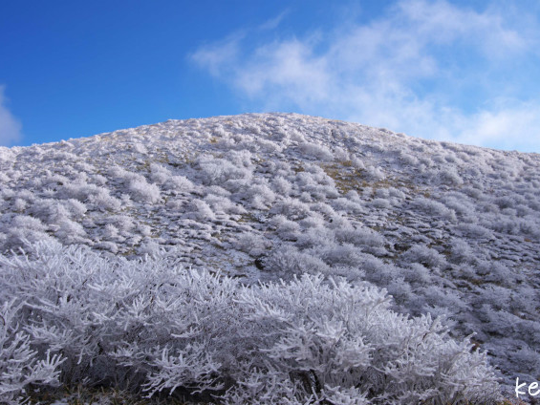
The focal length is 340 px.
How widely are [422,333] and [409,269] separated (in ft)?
19.6

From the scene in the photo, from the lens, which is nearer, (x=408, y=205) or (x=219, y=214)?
(x=219, y=214)

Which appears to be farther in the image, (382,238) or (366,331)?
(382,238)

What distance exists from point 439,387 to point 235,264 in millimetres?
6196

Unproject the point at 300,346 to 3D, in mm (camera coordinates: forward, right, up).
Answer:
(3222, 294, -1378)

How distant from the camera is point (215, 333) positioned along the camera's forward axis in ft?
13.7

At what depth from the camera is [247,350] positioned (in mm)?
4001

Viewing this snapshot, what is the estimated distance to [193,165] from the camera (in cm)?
1707

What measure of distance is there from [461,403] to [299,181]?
12989 millimetres

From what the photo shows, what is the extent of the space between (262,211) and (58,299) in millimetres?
9195

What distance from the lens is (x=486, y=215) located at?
45.4 ft

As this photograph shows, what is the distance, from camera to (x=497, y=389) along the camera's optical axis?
388 cm

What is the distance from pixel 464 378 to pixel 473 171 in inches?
767

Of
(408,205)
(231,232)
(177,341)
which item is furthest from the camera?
(408,205)

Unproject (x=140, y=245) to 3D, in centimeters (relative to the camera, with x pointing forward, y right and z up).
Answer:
(948, -362, -122)

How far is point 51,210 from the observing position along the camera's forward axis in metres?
10.9

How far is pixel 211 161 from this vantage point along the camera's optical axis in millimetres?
17343

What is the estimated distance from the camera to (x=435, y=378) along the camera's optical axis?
3.56 m

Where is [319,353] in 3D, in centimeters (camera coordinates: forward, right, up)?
(342, 51, -154)

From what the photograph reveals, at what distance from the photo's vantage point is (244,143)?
20.5 metres

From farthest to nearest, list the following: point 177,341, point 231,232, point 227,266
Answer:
1. point 231,232
2. point 227,266
3. point 177,341

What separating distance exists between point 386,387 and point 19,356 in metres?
3.62

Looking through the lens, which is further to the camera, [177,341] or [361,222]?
[361,222]
